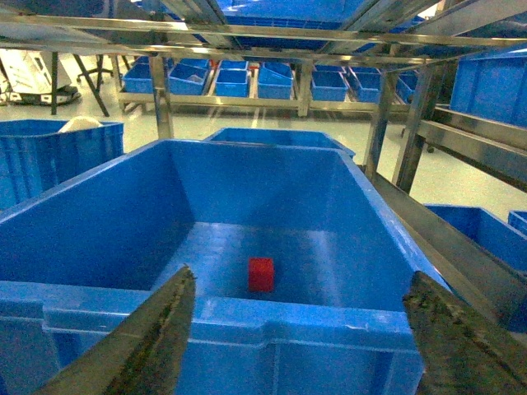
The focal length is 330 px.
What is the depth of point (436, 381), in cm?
8.4
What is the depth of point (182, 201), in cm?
66.7
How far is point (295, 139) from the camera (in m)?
1.050
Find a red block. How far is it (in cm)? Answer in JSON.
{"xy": [260, 267], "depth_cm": 47.1}
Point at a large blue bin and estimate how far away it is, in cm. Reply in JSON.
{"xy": [39, 156], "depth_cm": 67.2}
